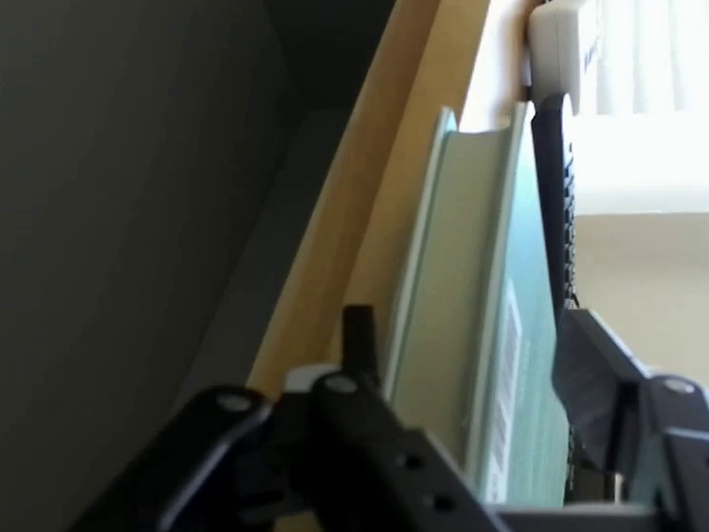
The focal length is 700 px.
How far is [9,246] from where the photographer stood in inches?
13.70

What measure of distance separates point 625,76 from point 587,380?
0.82 meters

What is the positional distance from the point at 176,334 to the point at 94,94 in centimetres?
17.2

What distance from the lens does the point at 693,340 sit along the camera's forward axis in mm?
744

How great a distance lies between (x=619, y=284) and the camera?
80.3 centimetres

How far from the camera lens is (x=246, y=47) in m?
0.56

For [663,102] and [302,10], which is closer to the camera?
[302,10]

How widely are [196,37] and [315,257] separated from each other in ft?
1.03

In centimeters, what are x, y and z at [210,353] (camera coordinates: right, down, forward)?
(-10.7, 6.5, 51.3)

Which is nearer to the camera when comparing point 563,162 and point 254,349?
point 563,162

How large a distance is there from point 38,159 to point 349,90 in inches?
13.23

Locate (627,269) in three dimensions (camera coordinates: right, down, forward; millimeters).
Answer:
(322, 5, 830)

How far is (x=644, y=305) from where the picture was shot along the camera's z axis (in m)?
0.78

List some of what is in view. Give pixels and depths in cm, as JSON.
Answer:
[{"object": "teal hardcover book", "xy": [487, 328], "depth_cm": 15.9}]

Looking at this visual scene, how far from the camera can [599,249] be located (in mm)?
835

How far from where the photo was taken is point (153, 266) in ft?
1.50

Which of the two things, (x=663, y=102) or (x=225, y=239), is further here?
(x=663, y=102)

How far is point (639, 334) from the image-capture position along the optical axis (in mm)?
759
